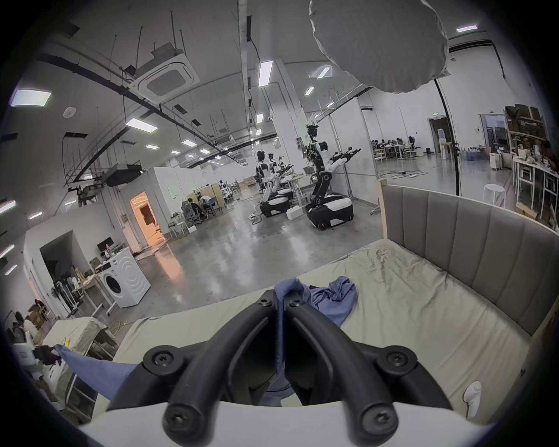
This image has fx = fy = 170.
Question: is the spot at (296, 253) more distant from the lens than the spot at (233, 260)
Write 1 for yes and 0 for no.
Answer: 0

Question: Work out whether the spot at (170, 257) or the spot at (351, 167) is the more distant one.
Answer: spot at (170, 257)

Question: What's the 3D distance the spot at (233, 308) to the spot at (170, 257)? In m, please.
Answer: 3.84

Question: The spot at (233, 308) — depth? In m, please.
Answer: 0.81

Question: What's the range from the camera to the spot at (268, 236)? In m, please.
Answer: 2.94

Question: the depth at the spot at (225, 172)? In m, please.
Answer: 7.18

